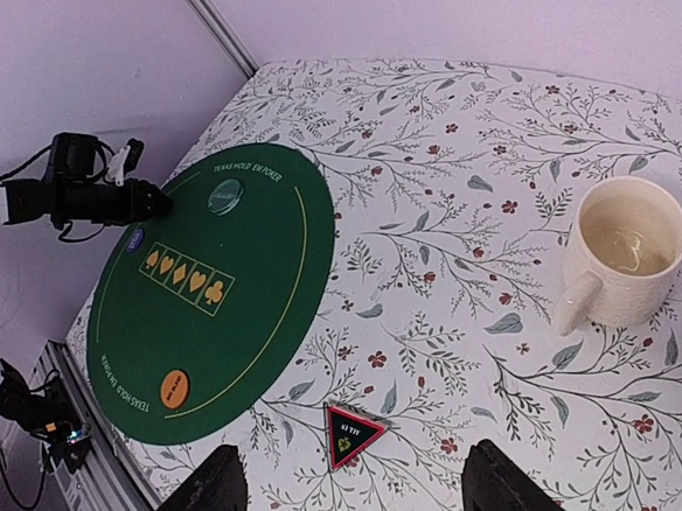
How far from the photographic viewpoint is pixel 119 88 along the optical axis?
63.2cm

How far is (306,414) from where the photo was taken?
0.36 metres

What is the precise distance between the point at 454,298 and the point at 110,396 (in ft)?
1.61

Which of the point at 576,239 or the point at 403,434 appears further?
the point at 403,434

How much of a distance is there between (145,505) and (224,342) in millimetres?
237

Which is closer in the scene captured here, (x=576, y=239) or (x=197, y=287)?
(x=576, y=239)

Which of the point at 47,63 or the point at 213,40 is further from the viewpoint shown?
the point at 213,40

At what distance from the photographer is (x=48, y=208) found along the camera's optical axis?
0.44m

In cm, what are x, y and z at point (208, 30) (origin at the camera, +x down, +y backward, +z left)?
(-47.6, -72.1, 28.2)

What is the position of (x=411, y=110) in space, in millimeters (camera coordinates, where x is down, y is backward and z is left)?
(-196, -507, -95)

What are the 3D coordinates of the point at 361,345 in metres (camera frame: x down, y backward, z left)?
(0.086, -0.372, -0.019)

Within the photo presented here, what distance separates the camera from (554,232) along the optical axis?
13.40 inches

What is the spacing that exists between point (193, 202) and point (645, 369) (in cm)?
64.1

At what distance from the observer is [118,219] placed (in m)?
0.56

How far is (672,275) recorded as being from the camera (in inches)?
8.23

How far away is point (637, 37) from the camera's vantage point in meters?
0.31

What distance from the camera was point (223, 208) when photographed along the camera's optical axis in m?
0.57

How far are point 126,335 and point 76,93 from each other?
0.44 meters

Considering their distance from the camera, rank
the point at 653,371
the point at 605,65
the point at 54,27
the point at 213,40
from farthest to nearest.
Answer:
the point at 213,40 > the point at 54,27 > the point at 605,65 > the point at 653,371

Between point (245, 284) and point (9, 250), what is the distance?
19.48 inches

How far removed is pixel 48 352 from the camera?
0.63 meters

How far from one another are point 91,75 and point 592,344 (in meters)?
0.83

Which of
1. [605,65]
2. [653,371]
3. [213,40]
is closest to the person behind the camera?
[653,371]
